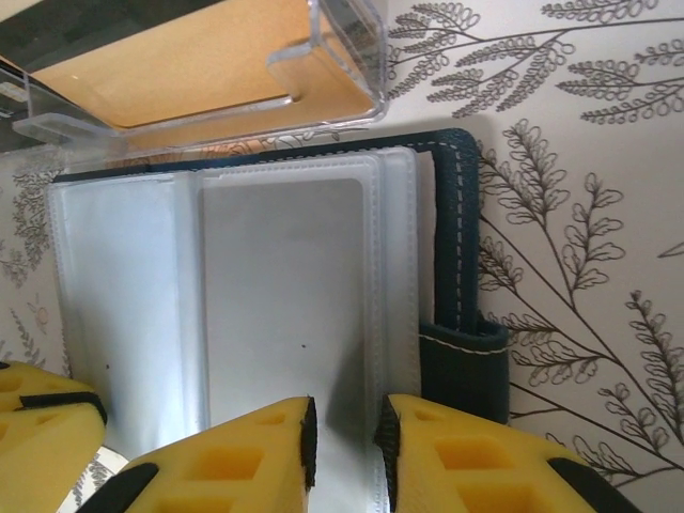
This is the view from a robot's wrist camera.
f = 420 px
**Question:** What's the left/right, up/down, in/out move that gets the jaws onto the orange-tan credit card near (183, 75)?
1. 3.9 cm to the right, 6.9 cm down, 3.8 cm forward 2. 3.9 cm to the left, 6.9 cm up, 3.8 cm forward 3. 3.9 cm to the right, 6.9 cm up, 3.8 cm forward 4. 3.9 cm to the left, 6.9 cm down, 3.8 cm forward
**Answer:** 2.

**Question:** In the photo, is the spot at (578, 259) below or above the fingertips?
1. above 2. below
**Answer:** 1.

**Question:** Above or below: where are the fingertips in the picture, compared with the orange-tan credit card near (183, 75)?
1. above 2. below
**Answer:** 2.

